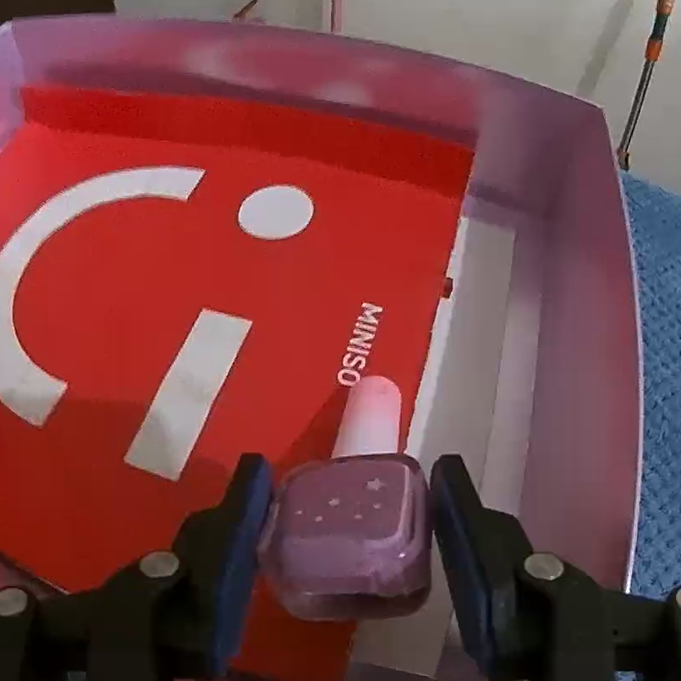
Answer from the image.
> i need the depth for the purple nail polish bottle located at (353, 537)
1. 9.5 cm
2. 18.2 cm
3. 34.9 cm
1
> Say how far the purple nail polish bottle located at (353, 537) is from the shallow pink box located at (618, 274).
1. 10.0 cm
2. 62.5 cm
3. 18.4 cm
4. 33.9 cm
1
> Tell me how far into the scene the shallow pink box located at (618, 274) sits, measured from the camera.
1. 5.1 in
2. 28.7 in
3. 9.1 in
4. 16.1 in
1
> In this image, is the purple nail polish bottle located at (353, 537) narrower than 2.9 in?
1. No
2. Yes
2
